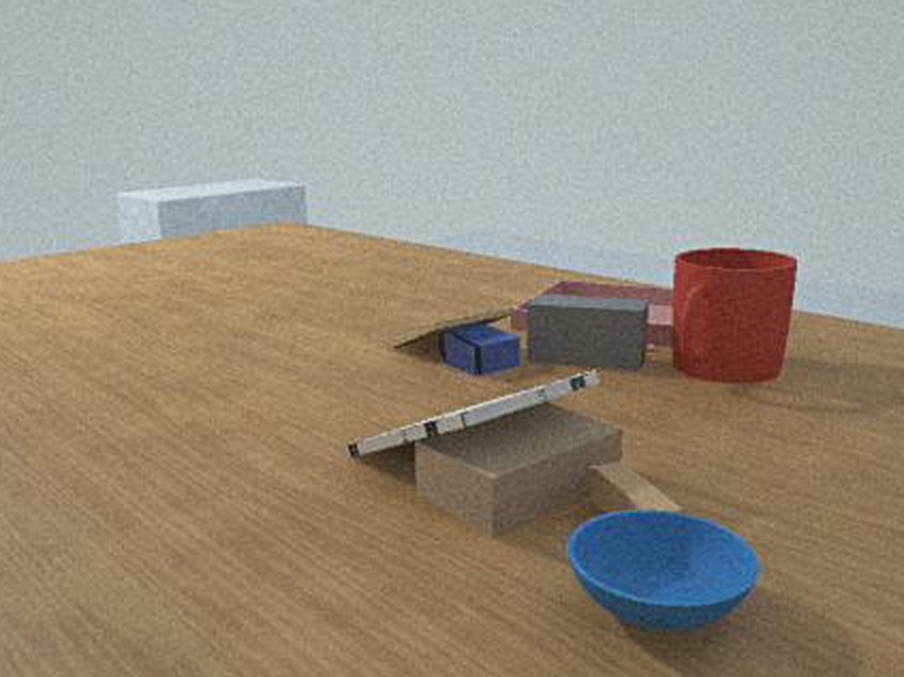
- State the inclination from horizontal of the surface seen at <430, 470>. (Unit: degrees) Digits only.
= 90
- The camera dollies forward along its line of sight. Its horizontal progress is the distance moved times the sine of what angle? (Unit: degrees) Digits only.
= 74
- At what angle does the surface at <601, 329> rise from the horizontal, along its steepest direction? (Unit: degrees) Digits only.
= 90
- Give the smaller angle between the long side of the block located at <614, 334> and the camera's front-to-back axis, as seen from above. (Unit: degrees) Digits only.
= 71
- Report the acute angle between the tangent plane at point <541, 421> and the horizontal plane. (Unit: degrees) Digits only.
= 0
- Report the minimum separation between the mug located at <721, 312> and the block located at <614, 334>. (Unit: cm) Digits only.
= 2.1
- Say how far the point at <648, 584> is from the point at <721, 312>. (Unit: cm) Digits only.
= 33.3
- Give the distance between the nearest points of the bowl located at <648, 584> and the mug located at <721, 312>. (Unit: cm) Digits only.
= 26.4
